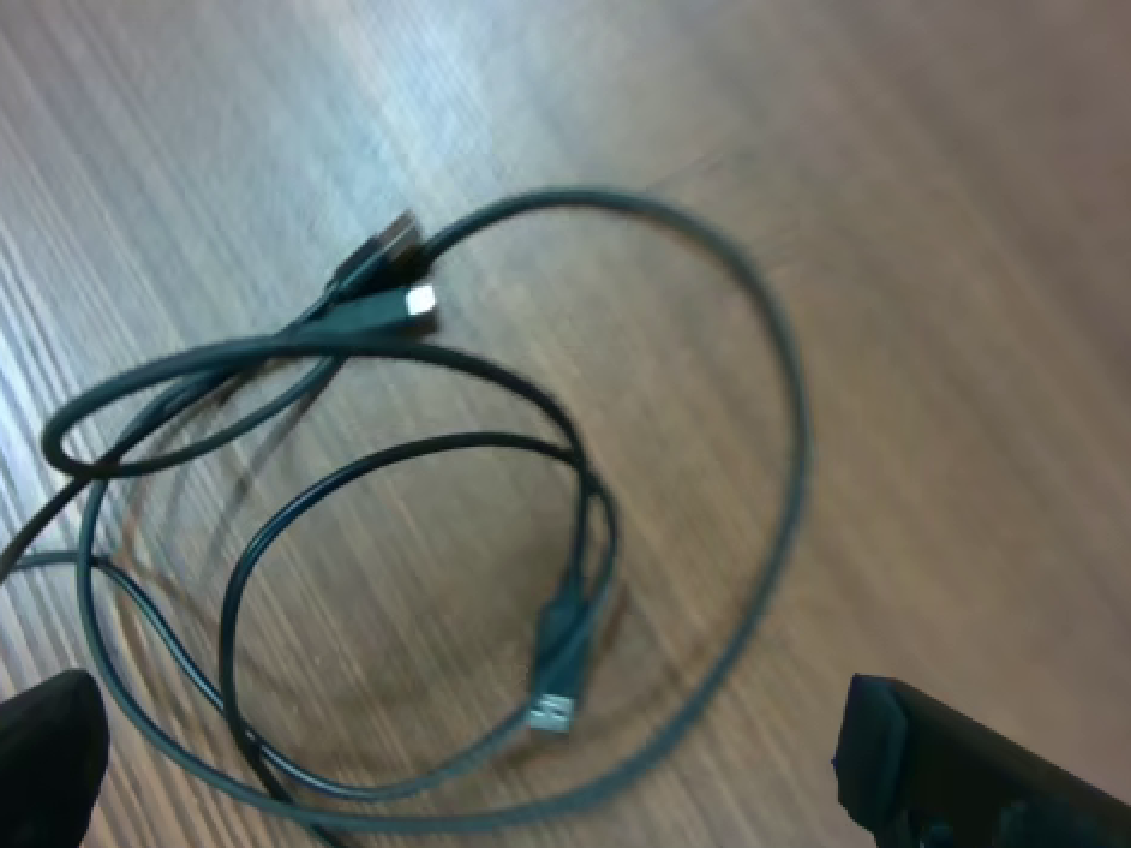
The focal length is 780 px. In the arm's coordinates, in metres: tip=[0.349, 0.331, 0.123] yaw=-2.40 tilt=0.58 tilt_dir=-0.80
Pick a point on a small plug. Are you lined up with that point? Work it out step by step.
Small plug: pixel (558, 673)
Spot straight below the gripper: (494, 620)
Error right in the image ≈ 0.018 m
Error up in the image ≈ -0.015 m
Image right, in the arm's axes = (cos(yaw), sin(yaw)) = (cos(-2.40), sin(-2.40)) = (-0.737, -0.675)
Image up, in the arm's axes = (-sin(yaw), cos(yaw)) = (0.675, -0.737)
Move = error right · image right + error up · image up = 0.018 · (-0.737, -0.675) + (-0.015) · (0.675, -0.737) = (-0.023, -0.001) m
Target = tip + move = (0.349, 0.331) + (-0.023, -0.001) = (0.326, 0.330) m
Distance to move = √((-0.023)² + (-0.001)²) = 0.023 m
Lined up (within 0.02 m)? 0.023 ≥ 0.02, so no
